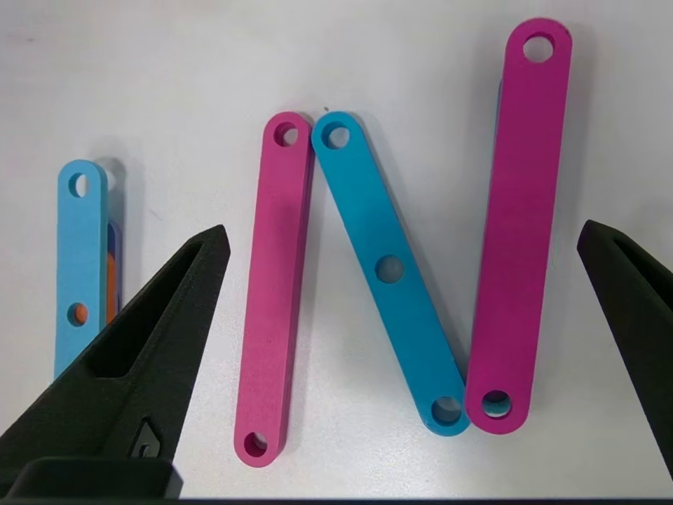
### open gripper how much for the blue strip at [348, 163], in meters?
0.018 m.

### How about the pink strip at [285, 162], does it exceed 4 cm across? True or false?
False.

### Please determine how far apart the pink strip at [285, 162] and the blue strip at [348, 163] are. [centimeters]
2.3 cm.

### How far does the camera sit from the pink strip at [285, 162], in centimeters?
16.4 cm.

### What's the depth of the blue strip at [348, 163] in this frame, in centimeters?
15.9 cm.

